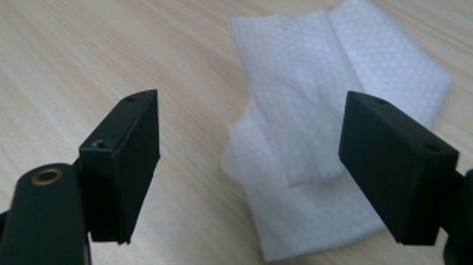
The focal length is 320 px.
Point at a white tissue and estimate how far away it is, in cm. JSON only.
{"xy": [316, 55], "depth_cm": 13.5}
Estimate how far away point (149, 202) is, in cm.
13.5
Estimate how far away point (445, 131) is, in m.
0.138
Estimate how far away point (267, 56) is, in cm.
13.6
